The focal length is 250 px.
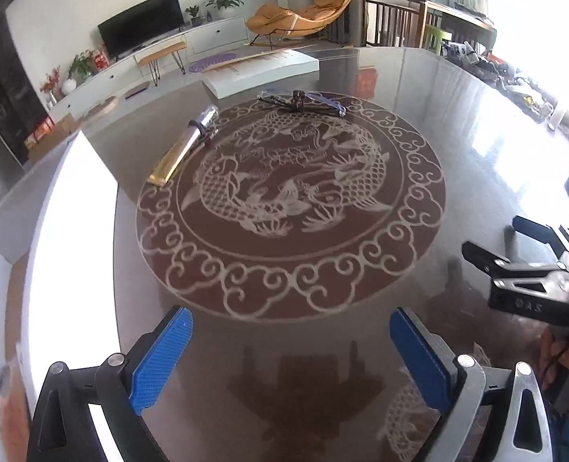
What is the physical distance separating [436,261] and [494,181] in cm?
16.3

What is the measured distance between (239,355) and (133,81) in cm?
278.1

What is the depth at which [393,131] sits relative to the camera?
26.5 centimetres

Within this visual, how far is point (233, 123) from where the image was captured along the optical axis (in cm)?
30.0

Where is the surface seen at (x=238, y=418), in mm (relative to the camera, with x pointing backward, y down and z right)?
(-126, 124, -31)

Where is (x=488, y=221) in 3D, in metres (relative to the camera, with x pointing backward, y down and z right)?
(-0.186, -0.013, 0.207)

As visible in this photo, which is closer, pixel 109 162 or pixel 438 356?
pixel 438 356

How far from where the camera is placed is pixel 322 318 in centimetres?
16.1

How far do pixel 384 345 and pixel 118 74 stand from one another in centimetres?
286.2

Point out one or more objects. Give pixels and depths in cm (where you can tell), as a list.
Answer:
- white box wall [72, 210]
- fish medallion [291, 186]: 22.6 cm
- round table [434, 95]: 32.6 cm

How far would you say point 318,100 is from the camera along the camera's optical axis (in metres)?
0.279

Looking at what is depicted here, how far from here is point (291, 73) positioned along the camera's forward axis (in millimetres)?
377

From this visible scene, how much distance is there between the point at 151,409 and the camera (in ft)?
0.422

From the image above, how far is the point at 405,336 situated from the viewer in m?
0.092

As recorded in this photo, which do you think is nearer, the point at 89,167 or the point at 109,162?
the point at 89,167

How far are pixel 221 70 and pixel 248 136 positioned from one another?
219 millimetres

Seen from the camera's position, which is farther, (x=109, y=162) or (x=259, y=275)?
(x=109, y=162)

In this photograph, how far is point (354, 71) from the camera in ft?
1.236
